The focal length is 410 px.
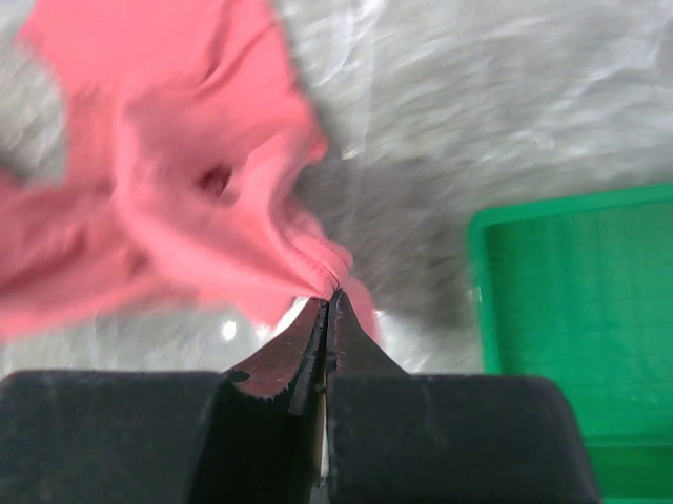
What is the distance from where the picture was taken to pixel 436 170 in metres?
0.357

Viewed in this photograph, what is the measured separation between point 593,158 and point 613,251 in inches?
3.08

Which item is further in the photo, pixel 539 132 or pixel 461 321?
pixel 461 321

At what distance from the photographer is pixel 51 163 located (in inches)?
17.34

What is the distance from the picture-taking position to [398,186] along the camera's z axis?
36.7 centimetres

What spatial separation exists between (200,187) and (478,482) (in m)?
0.352

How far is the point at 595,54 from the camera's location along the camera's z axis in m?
0.317

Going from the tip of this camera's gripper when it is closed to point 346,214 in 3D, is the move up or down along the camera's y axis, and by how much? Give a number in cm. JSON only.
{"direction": "up", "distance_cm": 5.1}

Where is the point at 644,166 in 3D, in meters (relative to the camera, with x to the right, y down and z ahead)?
(0.237, -0.066, 0.323)

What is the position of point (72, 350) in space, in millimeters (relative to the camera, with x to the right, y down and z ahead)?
(-322, 118, 482)

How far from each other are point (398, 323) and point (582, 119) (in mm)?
232

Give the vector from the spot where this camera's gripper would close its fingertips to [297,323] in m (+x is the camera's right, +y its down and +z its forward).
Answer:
(-0.007, 0.001, -0.039)

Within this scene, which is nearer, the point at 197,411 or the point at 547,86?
the point at 197,411

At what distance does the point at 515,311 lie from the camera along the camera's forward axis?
0.360 meters

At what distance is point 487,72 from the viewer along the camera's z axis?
335mm

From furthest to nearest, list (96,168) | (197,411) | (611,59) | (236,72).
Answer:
(96,168) > (236,72) > (611,59) > (197,411)

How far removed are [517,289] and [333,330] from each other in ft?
0.968

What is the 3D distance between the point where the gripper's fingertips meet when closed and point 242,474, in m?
0.107

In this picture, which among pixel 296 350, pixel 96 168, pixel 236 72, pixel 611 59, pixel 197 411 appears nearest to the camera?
pixel 197 411

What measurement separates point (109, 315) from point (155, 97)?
0.247 m

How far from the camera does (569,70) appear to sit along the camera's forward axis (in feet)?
1.057

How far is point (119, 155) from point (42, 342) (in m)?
0.297

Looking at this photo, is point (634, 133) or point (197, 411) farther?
point (634, 133)

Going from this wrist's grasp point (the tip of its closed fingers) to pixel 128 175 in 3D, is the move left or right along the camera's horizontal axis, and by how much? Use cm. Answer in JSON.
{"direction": "left", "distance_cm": 16.6}

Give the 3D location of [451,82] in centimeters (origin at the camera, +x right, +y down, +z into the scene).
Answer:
(8.9, -13.9, 34.2)

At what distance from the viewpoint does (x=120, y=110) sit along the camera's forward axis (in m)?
0.367

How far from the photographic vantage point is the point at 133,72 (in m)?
0.393
